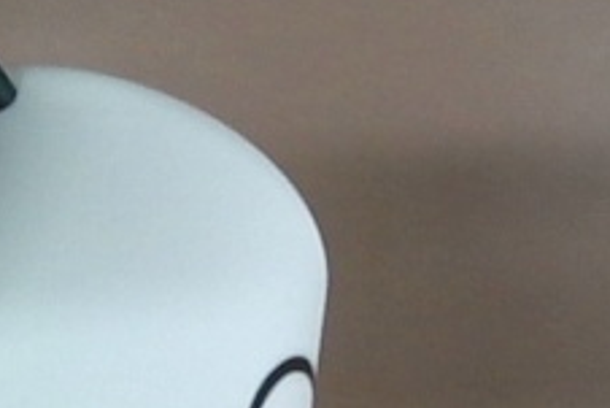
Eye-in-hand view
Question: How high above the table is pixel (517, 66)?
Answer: about 0.0 centimetres

